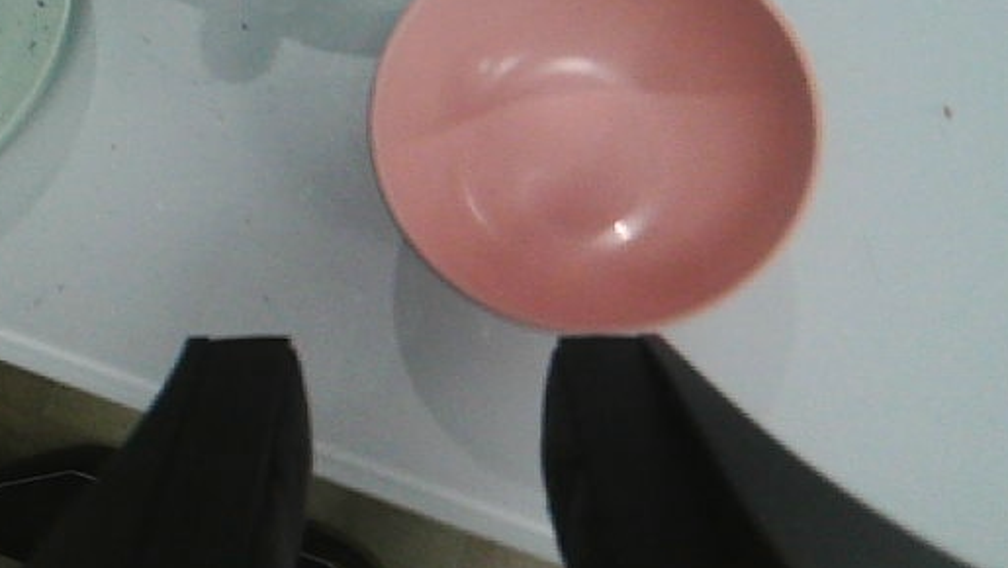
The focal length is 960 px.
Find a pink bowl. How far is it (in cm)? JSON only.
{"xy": [594, 114], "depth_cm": 34.4}
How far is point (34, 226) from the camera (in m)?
0.351
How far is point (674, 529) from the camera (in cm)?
8.0
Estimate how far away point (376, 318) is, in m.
0.337
